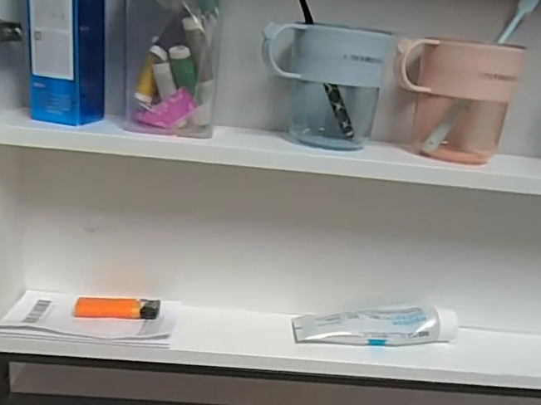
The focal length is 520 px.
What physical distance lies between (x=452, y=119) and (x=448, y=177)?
6.2 cm

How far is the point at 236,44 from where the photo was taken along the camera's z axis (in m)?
0.509

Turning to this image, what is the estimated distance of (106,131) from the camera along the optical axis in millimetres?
451

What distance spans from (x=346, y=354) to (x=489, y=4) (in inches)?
14.40

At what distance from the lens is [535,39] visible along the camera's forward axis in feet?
1.731

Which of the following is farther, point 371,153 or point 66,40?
point 371,153

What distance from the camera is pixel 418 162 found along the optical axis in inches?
19.09

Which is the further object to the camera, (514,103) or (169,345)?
(514,103)

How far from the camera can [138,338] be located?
19.01 inches

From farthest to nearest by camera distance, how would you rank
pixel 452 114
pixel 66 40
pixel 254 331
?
pixel 254 331, pixel 452 114, pixel 66 40

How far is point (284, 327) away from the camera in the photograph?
0.534 m

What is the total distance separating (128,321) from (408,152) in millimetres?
315

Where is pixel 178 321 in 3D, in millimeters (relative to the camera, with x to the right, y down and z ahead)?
(-91, 118, 519)

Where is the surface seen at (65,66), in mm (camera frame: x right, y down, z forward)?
(-166, -110, 422)

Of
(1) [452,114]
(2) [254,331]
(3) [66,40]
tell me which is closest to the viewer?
(3) [66,40]

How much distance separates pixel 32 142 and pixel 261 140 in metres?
0.198

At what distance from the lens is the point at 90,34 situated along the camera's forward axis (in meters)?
0.439

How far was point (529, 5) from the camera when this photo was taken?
0.477 metres

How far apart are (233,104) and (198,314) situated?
221 millimetres

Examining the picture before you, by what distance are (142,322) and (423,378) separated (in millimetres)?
273

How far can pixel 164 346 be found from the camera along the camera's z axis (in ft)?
1.575

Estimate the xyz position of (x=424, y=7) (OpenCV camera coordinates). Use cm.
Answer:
(16.2, -20.6, 55.1)

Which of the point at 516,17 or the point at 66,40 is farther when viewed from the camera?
the point at 516,17
